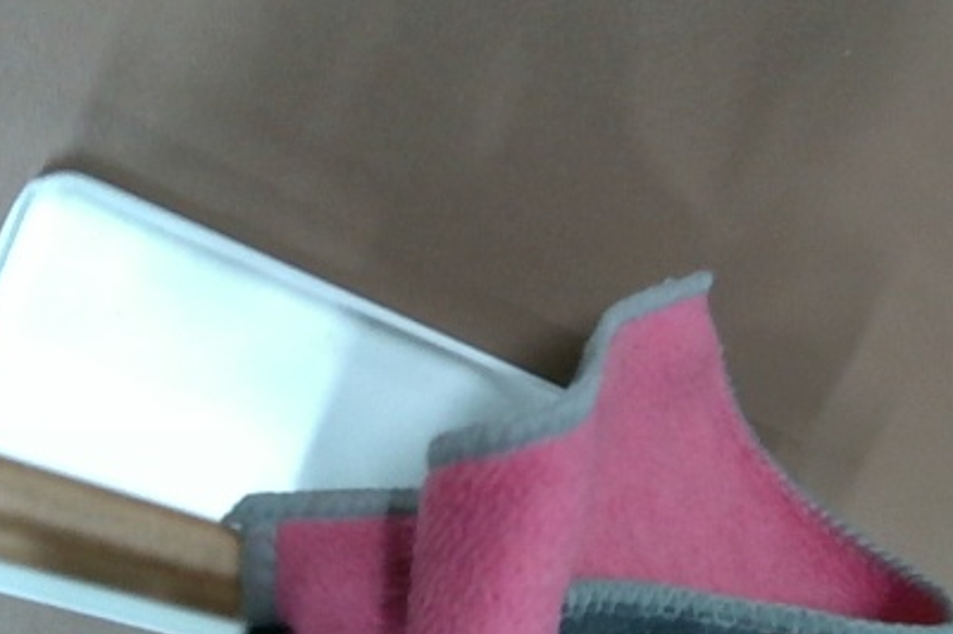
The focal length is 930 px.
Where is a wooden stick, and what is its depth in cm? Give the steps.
Pixel: (8, 506)
Edge pixels: (16, 562), (40, 470)
Span in pixels = √((40 - 16)² + (562 - 470)²) = 95 px
Real span ≈ 1.4 cm
Depth = focal length × real span / span in pixels = 930 × 1.4 / 95 = 13.7 cm
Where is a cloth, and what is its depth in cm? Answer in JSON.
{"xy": [627, 551], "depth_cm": 18.8}
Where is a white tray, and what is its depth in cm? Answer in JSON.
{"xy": [175, 337], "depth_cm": 22.3}
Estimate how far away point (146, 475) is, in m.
0.229
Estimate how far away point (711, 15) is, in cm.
24.2
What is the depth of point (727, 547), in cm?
20.0
